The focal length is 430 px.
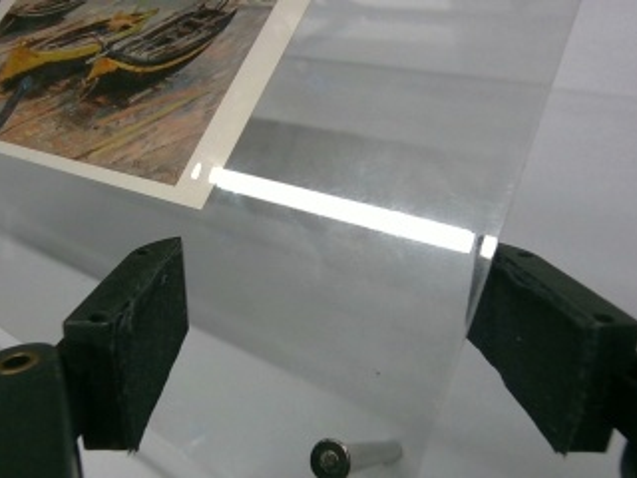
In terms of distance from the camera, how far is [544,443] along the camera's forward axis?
132mm

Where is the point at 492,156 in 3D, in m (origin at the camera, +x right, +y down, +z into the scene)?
(0.080, -0.038, 0.205)

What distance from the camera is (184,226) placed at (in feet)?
0.692

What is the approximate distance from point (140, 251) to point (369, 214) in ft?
0.405

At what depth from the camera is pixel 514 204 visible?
0.187 meters

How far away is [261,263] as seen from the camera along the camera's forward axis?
0.189m

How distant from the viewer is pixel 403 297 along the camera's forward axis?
0.168 metres

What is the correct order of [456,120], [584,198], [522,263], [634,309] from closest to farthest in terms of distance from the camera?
[522,263] < [634,309] < [584,198] < [456,120]

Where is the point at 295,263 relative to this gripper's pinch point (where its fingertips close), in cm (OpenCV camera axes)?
(-1.2, 0.4, 7.3)

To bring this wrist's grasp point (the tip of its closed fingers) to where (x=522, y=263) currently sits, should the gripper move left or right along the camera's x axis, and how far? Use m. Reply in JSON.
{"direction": "right", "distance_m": 0.040}

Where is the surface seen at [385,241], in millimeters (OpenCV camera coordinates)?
(28, 1, 185)

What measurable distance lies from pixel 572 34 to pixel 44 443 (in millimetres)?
302

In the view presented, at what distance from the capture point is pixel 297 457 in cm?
13.9

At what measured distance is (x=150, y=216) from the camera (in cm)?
21.9

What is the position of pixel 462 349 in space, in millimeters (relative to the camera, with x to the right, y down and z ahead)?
(50, 38, 153)

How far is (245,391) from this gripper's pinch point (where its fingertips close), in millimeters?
70

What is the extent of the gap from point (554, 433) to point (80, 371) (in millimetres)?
80

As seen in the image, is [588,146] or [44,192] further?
[44,192]

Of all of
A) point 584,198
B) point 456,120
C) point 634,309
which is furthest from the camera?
point 456,120

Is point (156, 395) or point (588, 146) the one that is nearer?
point (156, 395)

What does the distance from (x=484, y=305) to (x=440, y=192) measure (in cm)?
10.6

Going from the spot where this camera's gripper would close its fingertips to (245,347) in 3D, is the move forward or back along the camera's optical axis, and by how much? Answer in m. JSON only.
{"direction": "forward", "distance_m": 0.053}

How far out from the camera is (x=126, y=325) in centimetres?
6.7

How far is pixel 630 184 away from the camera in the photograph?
184mm

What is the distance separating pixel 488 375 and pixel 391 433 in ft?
0.124

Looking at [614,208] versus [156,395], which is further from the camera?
[614,208]

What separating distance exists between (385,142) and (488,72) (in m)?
0.076
